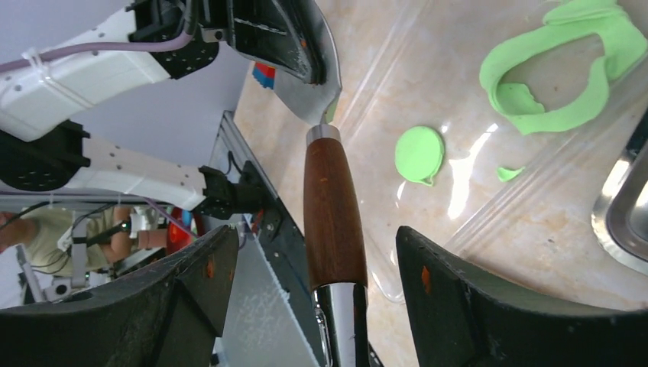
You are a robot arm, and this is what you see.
- viewer distance to pixel x=160, y=79: 345 mm
- viewer distance to pixel x=325, y=195: 138 mm
- viewer distance to pixel x=438, y=82: 372 mm
- viewer distance to pixel x=29, y=130: 346 mm
- viewer distance to pixel x=455, y=334: 83 mm
- viewer distance to pixel x=526, y=73: 299 mm
- Euclidean distance pixel x=160, y=79 to pixel x=325, y=195: 293 mm
- pixel x=533, y=33 distance to camera: 285 mm
